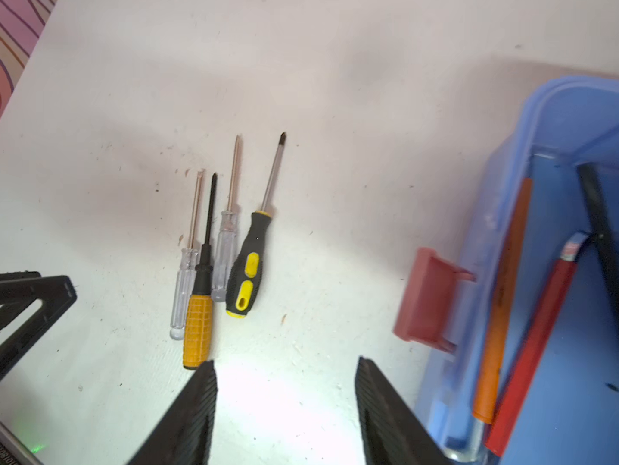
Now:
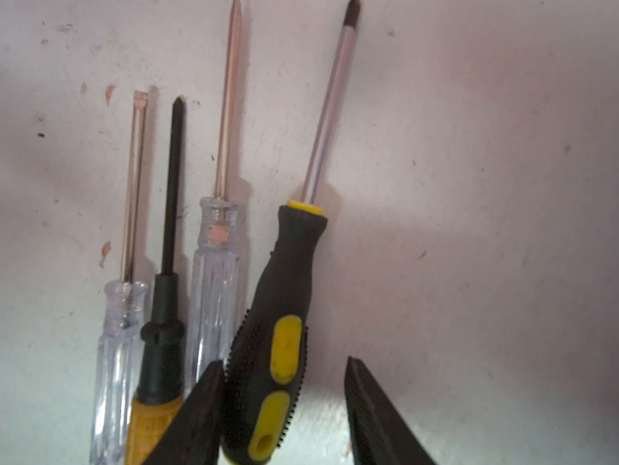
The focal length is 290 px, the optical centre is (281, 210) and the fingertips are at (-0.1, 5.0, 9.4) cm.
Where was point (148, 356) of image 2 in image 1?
[197, 276]
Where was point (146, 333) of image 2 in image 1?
[196, 267]
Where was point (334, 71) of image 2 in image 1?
[274, 161]
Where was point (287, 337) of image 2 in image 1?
[252, 260]
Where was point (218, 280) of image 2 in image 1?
[227, 244]
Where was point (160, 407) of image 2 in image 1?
[201, 296]
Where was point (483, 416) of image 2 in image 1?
[339, 301]
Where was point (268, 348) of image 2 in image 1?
[244, 264]
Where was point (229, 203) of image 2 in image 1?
[232, 212]
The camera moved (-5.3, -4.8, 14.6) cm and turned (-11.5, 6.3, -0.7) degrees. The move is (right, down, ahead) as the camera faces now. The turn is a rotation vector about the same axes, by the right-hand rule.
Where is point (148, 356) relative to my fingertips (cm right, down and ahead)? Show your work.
Match in image 1: (197, 276)
Lens distortion: small
With the camera's turn undone = (197, 276) rotated by (11.5, -6.3, 0.7) degrees = (163, 217)
Disparity in y = 217 - 356 = -139 px
Pixels from centre = 217 - 210 = 7 px
Depth = (focal length * move down - pixels from centre * move ahead) / disparity = (290 * (-4.8) - 7 * 14.6) / (-139) = (-1392 - 102.2) / (-139) = -1494.2 / (-139) = 10.7 cm
Right of the camera ≈ -4.9 cm
Down from the camera ≈ 5.0 cm
Offset = (right, down, depth) - fingertips = (-4.9, 5.0, 10.7) - (-0.1, 5.0, 9.4) = (-4.8, 0.0, 1.3) cm
If I closed now, would that point be between the fingertips? maybe
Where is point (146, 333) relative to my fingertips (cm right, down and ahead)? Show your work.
Match in image 1: (196, 267)
Lens distortion: small
With the camera's turn undone = (196, 267) rotated by (11.5, -6.3, 0.7) degrees = (162, 208)
Disparity in y = 208 - 333 = -125 px
Pixels from centre = 208 - 210 = -2 px
Depth = (focal length * move down - pixels from centre * move ahead) / disparity = (290 * (-4.8) - (-2) * 14.6) / (-125) = (-1392 - (-29.2)) / (-125) = -1362.8 / (-125) = 10.9 cm
Right of the camera ≈ -5.1 cm
Down from the camera ≈ 4.3 cm
Offset = (right, down, depth) - fingertips = (-5.1, 4.3, 10.9) - (-0.1, 5.0, 9.4) = (-5.0, -0.7, 1.5) cm
If I closed now, would that point be between the fingertips? no
